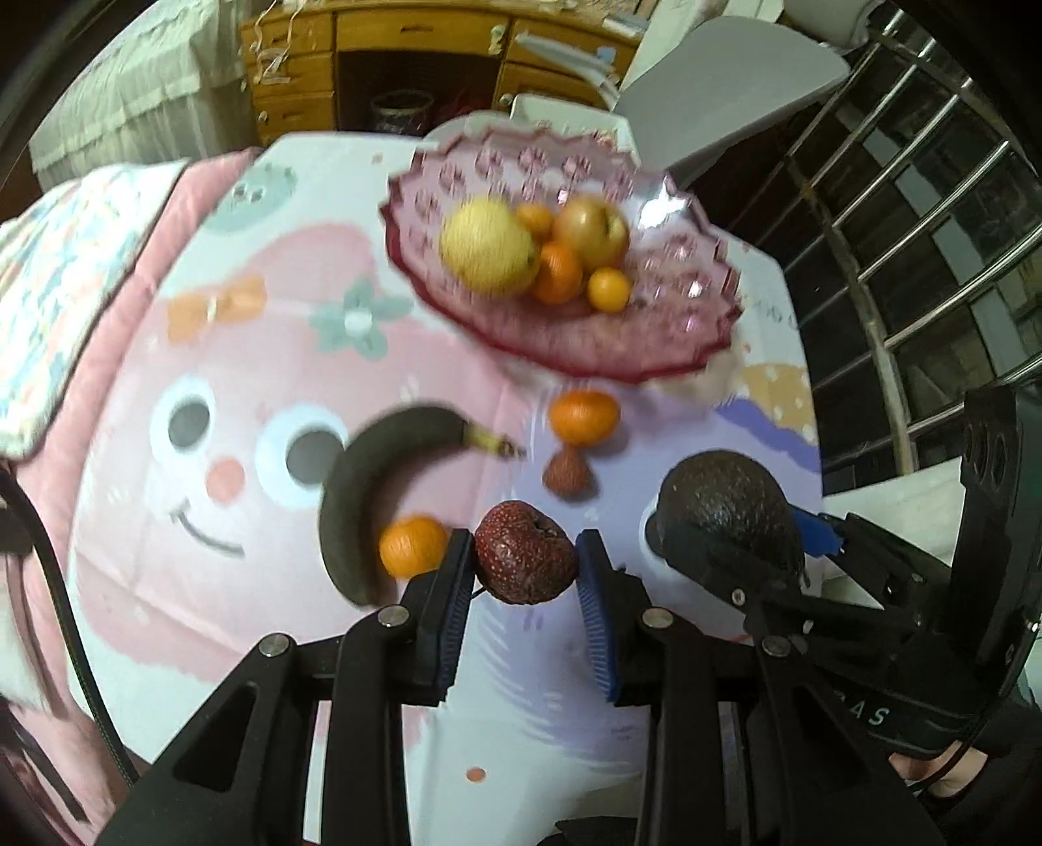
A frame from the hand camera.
After rotating the photo 90 degrees counterclockwise, is the apple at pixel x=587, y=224 higher or lower than the banana?
Answer: higher
Of the wrinkled red fruit at pixel x=526, y=556 and the apple, is the apple the one that isn't nearer the camera?
Answer: yes
Is pulling the banana to the right in the photo a way to move it away from the apple?
Answer: no
Applying a synthetic depth-of-field filter focused right near the lens, which would lose more detail, the banana or the wrinkled red fruit at pixel x=526, y=556?
Answer: the banana
